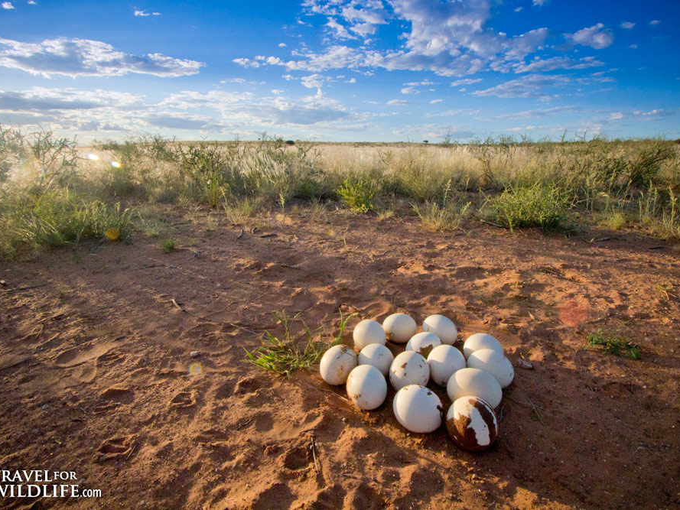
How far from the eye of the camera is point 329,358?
96.4 inches

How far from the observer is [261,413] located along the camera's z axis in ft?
7.37

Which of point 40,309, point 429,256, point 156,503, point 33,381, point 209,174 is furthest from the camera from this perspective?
point 209,174

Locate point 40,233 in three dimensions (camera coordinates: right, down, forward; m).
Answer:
(-3.91, -0.28, 4.50)

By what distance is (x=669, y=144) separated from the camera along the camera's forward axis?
24.7 feet

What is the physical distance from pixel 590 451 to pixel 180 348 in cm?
282

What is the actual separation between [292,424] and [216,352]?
0.98 metres

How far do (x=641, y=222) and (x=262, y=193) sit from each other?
21.1 ft

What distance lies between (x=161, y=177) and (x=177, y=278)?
530 cm

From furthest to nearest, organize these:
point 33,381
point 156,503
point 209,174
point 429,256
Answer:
1. point 209,174
2. point 429,256
3. point 33,381
4. point 156,503

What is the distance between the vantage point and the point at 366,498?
1746 mm

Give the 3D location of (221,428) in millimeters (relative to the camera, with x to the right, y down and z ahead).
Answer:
(-719, 1048, 2124)

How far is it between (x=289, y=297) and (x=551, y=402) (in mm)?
2297

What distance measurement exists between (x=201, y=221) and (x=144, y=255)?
163 centimetres

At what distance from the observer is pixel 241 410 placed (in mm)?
2255

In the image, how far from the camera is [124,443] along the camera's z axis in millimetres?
2018

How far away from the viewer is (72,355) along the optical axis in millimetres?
2744

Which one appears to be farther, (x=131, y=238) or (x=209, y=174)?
(x=209, y=174)

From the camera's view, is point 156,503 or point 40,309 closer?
point 156,503

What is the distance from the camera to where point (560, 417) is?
2.25 m

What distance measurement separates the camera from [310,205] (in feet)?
23.6

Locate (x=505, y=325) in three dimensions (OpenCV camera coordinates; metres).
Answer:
(1.41, 0.61, 3.13)

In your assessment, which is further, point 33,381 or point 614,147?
point 614,147
